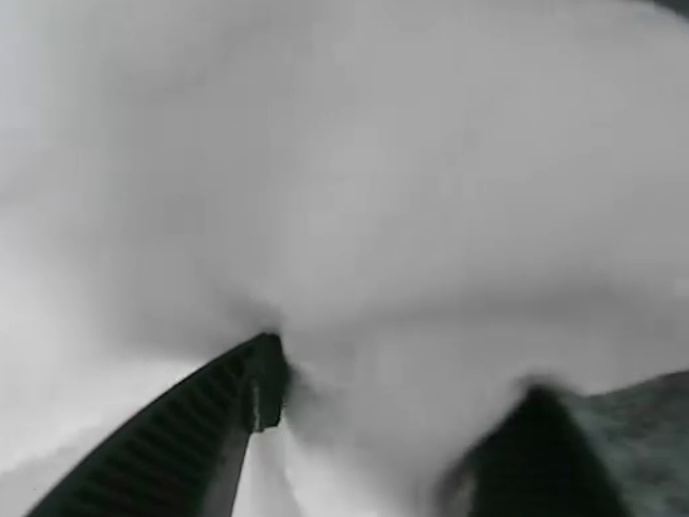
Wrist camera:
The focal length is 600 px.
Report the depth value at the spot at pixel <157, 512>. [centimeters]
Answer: Approximately 8.4 centimeters
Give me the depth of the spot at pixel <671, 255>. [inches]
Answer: Approximately 4.1 inches
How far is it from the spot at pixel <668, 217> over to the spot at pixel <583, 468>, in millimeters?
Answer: Approximately 44 millimeters
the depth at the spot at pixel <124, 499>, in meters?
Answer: Approximately 0.085 meters
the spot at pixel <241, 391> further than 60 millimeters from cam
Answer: Yes
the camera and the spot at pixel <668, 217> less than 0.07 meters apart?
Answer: No
